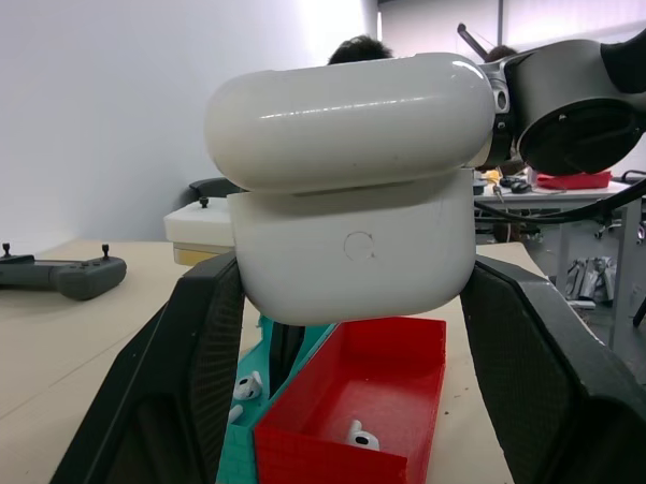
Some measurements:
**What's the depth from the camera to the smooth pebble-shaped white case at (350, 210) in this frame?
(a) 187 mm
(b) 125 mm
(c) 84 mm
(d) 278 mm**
(c) 84 mm

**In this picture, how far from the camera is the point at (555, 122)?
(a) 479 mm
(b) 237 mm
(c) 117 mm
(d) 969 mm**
(b) 237 mm

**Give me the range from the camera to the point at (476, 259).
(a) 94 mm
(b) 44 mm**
(a) 94 mm

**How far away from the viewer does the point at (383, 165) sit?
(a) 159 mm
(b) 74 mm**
(b) 74 mm

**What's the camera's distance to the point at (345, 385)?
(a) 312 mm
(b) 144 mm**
(a) 312 mm

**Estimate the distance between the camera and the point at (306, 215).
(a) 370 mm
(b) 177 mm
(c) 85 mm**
(c) 85 mm

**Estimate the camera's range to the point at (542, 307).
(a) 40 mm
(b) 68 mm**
(b) 68 mm

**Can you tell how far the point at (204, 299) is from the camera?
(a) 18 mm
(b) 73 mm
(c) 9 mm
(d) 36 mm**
(b) 73 mm

